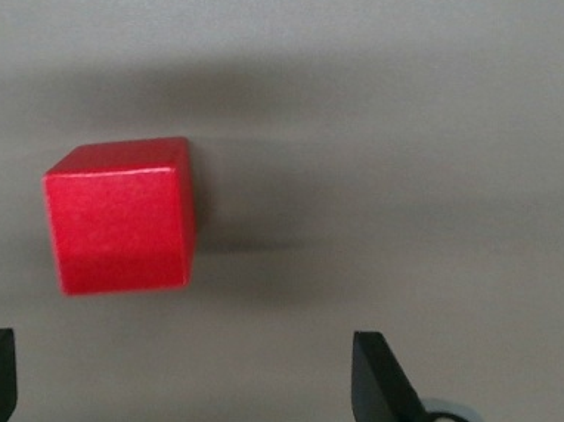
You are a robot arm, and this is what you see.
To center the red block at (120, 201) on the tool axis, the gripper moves 26 millimeters left and 32 millimeters up.
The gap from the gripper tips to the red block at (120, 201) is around 60 millimeters.
